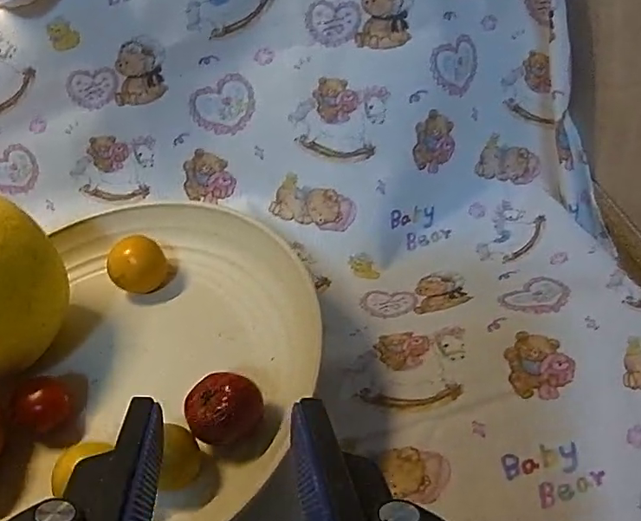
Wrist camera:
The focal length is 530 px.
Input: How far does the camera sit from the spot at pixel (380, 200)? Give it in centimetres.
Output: It's roughly 28.1 cm from the lens.
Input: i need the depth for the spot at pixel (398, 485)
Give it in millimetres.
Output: Depth: 175 mm.
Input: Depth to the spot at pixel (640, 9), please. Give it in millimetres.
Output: Estimated at 190 mm.
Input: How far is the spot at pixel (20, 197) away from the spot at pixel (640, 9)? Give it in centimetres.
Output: roughly 35.1 cm
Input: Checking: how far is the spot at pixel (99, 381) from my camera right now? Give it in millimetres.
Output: About 207 mm from the camera.
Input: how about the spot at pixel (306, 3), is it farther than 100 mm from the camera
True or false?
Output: true
